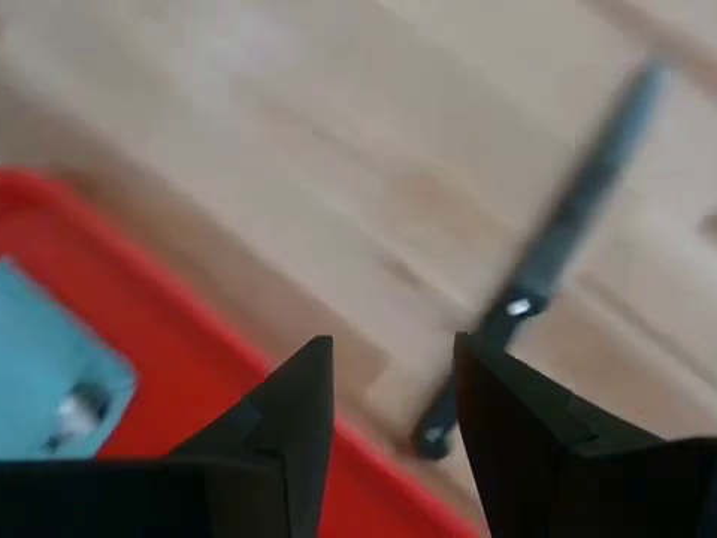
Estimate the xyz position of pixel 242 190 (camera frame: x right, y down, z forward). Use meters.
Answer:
(-0.060, -0.040, 0.249)

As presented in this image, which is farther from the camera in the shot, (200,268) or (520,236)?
(200,268)

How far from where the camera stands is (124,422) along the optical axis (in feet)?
0.97

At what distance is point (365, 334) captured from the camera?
0.829 feet

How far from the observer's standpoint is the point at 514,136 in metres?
0.22

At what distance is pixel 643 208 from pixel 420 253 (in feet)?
0.32

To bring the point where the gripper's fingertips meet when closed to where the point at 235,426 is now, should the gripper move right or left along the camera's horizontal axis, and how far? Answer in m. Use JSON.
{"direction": "left", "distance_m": 0.024}

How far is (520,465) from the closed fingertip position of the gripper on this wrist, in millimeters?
42

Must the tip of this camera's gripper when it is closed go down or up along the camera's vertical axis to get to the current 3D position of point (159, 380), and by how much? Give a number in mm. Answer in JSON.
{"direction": "down", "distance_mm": 46}

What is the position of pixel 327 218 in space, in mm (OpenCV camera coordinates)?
(-15, -25, 243)

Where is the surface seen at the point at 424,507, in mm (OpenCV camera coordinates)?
(33, 120, 245)

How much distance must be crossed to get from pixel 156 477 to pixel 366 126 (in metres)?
0.21

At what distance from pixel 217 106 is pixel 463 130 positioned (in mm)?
122

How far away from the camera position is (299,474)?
67mm

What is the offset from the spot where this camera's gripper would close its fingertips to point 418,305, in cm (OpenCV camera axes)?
(2.2, -0.1, 13.4)

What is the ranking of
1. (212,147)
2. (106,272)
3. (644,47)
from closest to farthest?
1. (644,47)
2. (212,147)
3. (106,272)

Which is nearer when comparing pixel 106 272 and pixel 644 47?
pixel 644 47

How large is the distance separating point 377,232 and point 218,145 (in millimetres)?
92

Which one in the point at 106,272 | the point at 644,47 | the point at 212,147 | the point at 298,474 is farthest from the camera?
the point at 106,272

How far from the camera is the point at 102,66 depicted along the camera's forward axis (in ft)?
0.82

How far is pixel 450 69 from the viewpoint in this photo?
0.710ft

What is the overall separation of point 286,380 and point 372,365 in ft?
0.59

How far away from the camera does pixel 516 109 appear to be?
0.21 metres

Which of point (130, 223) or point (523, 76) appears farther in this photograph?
point (130, 223)

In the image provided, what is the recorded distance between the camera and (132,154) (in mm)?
257

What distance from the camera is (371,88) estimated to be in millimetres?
225

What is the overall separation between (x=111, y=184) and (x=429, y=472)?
0.23 m
